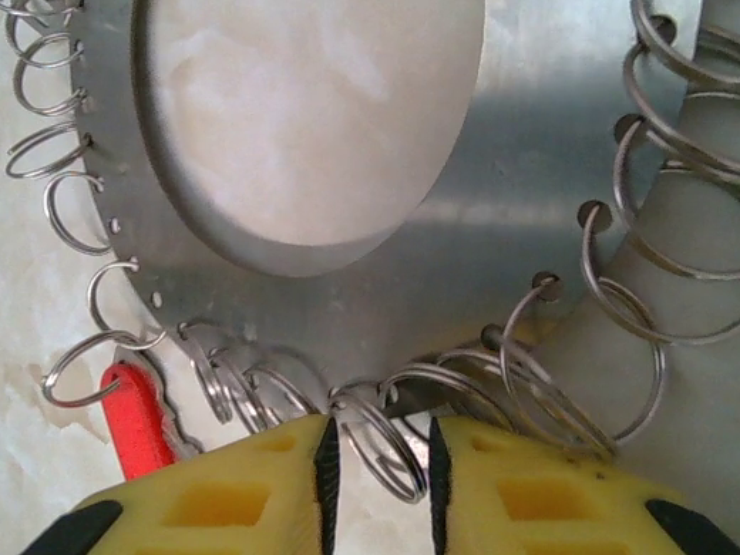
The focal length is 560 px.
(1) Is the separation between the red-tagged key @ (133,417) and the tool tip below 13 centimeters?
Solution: yes
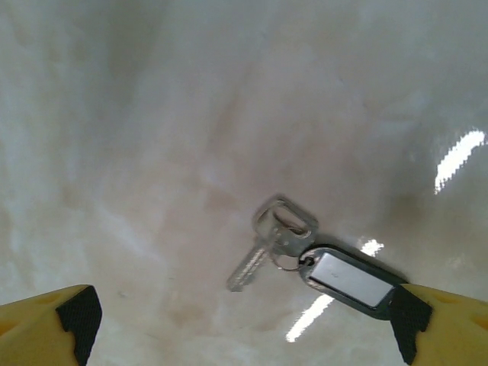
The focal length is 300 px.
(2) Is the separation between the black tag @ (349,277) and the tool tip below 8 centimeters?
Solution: yes
